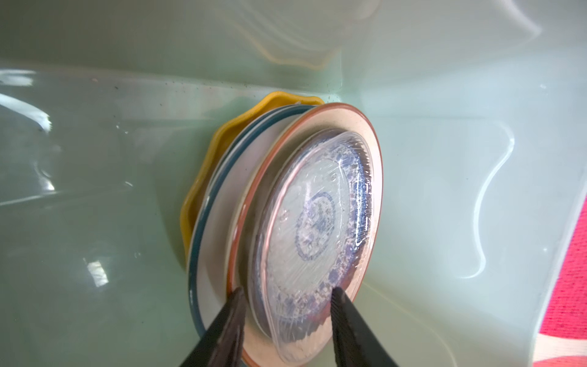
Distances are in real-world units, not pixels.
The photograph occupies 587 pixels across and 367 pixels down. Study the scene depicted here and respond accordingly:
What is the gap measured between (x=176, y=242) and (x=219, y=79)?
0.366ft

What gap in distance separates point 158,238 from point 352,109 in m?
0.155

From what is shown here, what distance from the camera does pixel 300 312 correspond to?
146 millimetres

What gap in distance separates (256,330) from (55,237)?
4.42 inches

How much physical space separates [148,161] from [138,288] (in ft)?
0.257

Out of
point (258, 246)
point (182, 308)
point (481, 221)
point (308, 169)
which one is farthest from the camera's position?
point (481, 221)

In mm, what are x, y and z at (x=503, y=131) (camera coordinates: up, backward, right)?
(36, -164, 171)

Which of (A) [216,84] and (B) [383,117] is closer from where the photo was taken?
(A) [216,84]

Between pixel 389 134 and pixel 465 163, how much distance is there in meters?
0.071

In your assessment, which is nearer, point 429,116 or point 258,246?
point 258,246

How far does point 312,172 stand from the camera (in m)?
0.136

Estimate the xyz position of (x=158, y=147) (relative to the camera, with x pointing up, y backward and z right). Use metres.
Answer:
(0.019, -0.129, -0.082)

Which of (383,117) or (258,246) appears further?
(383,117)

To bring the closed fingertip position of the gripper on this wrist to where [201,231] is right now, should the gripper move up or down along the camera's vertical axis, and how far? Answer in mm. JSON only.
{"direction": "up", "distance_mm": 28}

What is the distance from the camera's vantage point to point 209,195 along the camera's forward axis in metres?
0.093

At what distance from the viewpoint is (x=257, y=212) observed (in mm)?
97

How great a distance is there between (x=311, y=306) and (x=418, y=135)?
0.590 feet

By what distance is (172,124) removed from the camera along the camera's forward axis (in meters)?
0.132

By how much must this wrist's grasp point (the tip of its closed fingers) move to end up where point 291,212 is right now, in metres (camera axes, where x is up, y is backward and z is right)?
(0.031, -0.038, 0.002)

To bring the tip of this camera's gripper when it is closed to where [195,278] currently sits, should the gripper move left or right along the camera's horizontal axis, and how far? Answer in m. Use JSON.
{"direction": "left", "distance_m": 0.044}

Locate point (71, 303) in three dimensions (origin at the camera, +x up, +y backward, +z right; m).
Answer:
(-0.064, -0.113, -0.120)

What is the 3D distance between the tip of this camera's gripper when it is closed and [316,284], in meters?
0.083

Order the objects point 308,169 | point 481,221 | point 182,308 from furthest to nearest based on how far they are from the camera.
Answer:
point 481,221 → point 182,308 → point 308,169

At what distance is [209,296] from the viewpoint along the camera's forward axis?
0.105 metres

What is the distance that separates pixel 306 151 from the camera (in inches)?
4.70

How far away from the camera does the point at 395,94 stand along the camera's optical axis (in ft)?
0.665

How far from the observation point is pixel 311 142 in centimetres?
12.1
